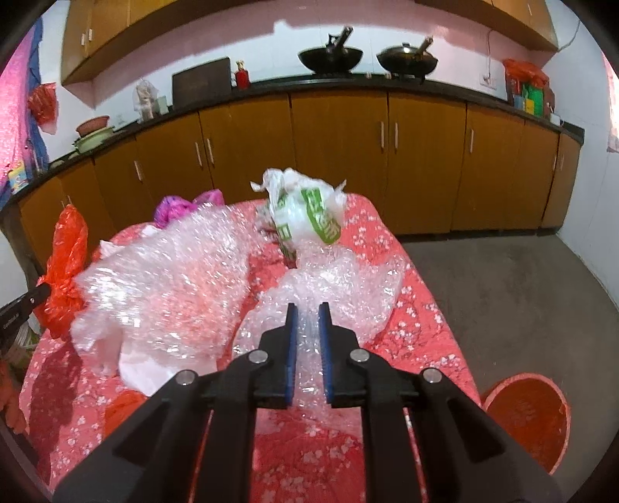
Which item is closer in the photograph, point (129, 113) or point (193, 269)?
point (193, 269)

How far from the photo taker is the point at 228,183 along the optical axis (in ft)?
3.195

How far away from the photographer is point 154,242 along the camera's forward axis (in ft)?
0.563

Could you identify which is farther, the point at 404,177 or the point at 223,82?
the point at 223,82

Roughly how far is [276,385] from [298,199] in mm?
190

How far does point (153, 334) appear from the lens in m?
0.125

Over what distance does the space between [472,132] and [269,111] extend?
898mm

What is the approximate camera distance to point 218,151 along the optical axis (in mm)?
887

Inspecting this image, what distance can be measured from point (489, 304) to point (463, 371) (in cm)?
88.4

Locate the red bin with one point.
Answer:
(528, 420)

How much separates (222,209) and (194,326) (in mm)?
142

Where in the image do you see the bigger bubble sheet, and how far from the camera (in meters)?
(170,279), 0.154 meters

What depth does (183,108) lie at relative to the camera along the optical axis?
0.763m

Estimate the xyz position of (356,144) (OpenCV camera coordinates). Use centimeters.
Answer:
(19.6, -43.5, 87.3)

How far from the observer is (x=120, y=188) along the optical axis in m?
0.959

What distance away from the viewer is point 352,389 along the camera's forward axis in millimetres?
64

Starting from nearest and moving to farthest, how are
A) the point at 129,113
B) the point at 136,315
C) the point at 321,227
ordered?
1. the point at 136,315
2. the point at 321,227
3. the point at 129,113

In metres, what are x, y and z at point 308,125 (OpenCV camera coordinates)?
(0.000, -0.497, 0.833)

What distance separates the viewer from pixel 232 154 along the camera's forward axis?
89.8cm
